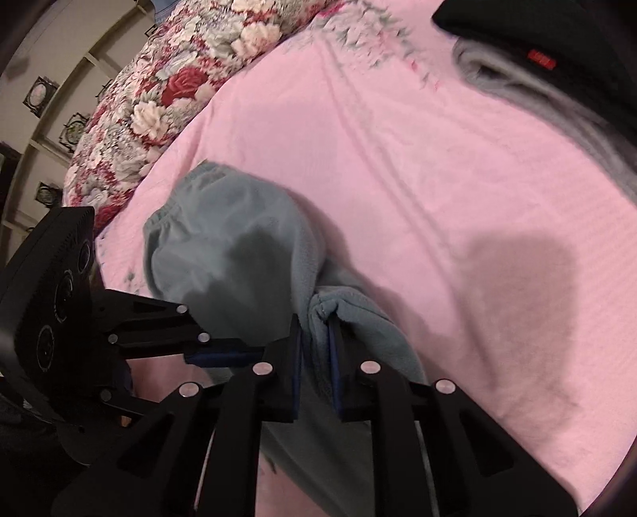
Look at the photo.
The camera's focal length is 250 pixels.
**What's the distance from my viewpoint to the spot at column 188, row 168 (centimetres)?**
28.2

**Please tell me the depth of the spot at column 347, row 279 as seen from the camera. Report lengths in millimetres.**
149

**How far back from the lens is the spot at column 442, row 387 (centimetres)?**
6.7

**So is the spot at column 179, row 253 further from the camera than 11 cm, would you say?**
yep

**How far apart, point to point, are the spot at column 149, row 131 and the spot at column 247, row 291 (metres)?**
0.339

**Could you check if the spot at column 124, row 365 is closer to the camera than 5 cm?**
nope

